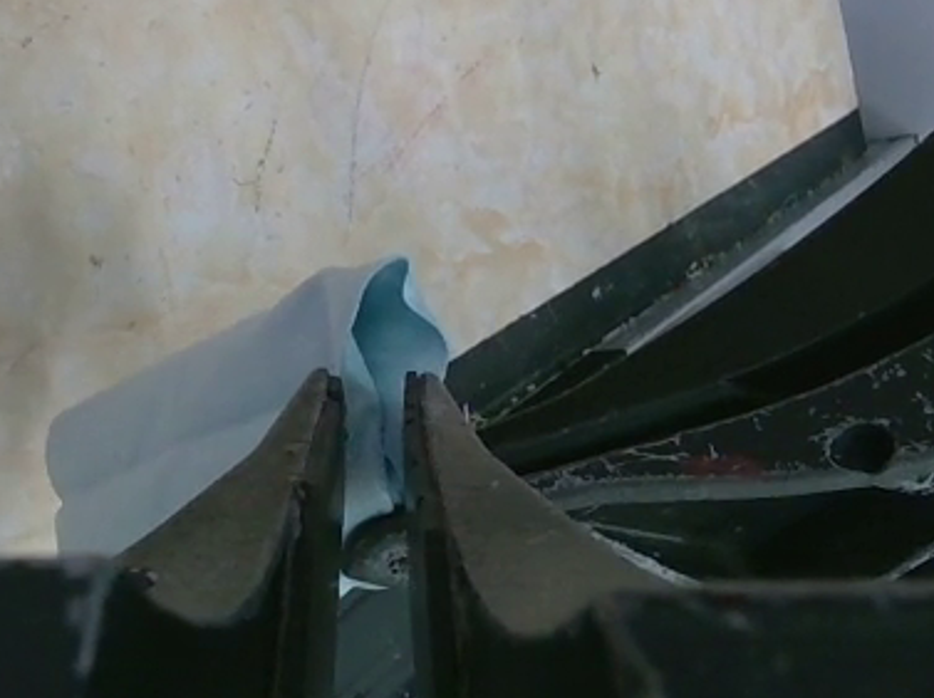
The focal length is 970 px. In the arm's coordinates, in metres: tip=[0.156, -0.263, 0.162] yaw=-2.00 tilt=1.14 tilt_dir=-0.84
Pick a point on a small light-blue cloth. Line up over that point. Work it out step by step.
Small light-blue cloth: pixel (139, 446)
Where the gripper would land: (365, 398)
Offset right in the image ≈ -0.008 m
Offset up in the image ≈ -0.010 m
Image right, in the arm's axes = (cos(yaw), sin(yaw)) = (cos(-2.00), sin(-2.00)) = (-0.416, -0.909)
Image up, in the arm's axes = (-sin(yaw), cos(yaw)) = (0.909, -0.416)
Move = offset right × image right + offset up × image up = -0.008 × (-0.416, -0.909) + (-0.010) × (0.909, -0.416) = (-0.006, 0.011) m
Target = tip + move = (0.156, -0.263) + (-0.006, 0.011) = (0.150, -0.252) m
Distance to move = √((-0.006)² + 0.011²) = 0.013 m
Lined up to begin with (within 0.02 m)? 0.013 < 0.02, so yes
